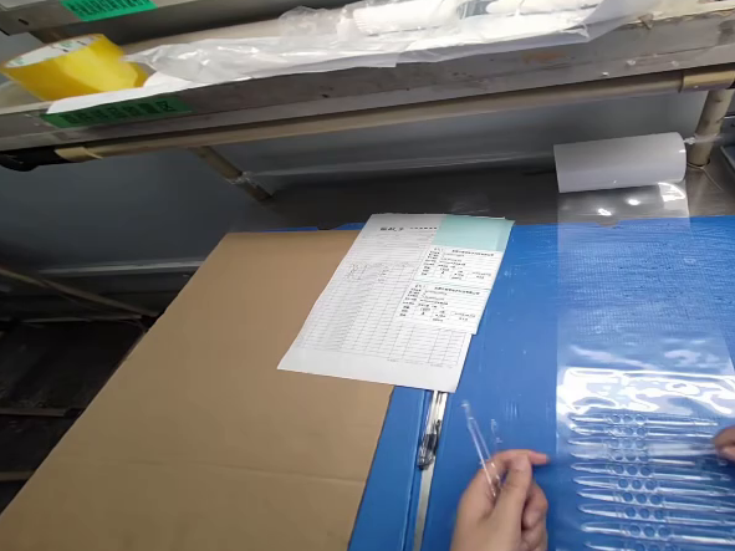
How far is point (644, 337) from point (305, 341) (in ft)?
1.256

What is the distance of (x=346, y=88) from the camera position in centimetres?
29.0

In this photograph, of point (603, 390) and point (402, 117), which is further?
point (603, 390)

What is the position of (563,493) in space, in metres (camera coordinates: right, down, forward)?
(0.160, 0.237, 0.331)

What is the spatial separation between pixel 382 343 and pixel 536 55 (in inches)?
15.94

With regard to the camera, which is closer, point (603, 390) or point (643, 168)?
point (603, 390)

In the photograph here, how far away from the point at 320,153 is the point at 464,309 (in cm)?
46.8

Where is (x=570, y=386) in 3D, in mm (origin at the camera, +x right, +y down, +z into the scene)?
(191, 145, 364)

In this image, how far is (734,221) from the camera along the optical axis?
0.361 m

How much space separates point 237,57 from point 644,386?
473mm

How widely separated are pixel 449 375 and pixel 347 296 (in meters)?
0.190

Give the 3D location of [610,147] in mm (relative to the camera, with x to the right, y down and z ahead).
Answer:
(295, -210, 408)

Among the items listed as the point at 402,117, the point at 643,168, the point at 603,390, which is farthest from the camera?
the point at 643,168

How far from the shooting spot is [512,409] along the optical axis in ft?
1.246

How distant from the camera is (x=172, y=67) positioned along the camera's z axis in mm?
276

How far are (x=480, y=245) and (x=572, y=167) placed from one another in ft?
0.603

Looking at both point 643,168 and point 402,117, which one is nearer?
point 402,117

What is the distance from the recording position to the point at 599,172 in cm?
42.0

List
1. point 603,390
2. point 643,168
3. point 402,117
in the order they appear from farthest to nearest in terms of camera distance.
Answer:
point 643,168 → point 603,390 → point 402,117

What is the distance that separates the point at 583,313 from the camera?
394 millimetres

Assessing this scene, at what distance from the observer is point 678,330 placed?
34.1 centimetres

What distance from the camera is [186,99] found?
350mm

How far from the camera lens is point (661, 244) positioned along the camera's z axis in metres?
0.389
